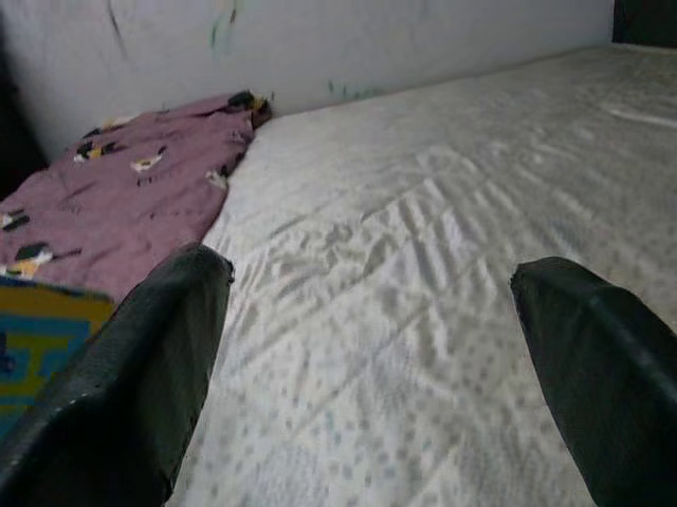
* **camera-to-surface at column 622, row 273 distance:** 41.3 cm.
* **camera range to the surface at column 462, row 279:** 45.6 cm.
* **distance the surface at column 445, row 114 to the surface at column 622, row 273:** 69.2 cm.
